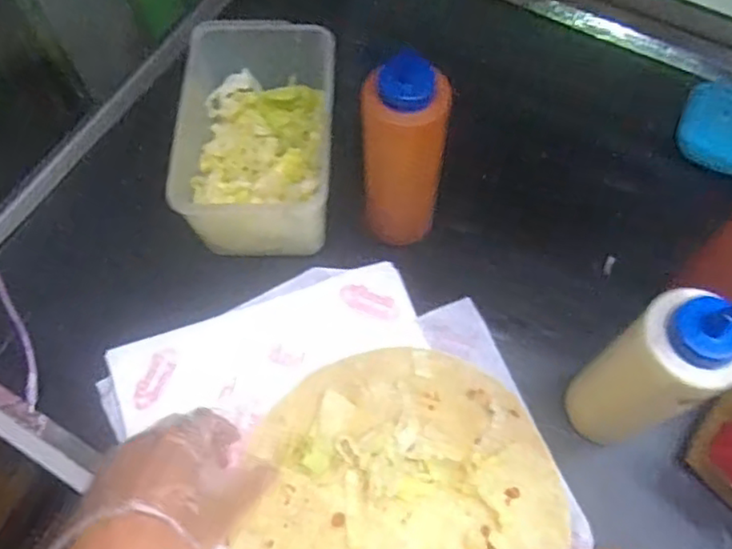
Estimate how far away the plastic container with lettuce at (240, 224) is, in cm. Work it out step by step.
Opposite edges: (249, 21), (249, 255)
Physical size: about 21.8 cm
Size in the image = 255 - 21 = 234 px
Focal length: about 640 px
Depth = focal length * physical size / size in the image = 640 * 21.8 / 234 = 59.6 cm
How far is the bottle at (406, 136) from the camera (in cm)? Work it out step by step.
Opposite edges: (405, 50), (405, 245)
Physical size: about 15.6 cm
Size in the image = 245 - 50 = 195 px
Depth = focal length * physical size / size in the image = 640 * 15.6 / 195 = 51.2 cm
